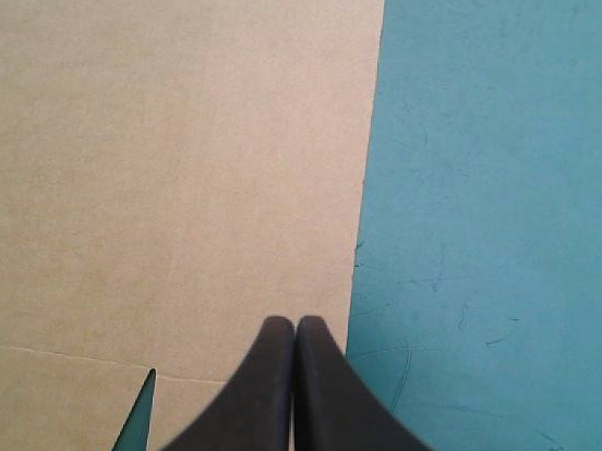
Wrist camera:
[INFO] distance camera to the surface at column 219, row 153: 31 cm
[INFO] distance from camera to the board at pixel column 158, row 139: 31 cm
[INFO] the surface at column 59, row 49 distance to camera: 32 cm
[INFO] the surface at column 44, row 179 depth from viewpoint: 31 cm
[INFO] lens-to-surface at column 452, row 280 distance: 29 cm
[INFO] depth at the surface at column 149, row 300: 30 cm
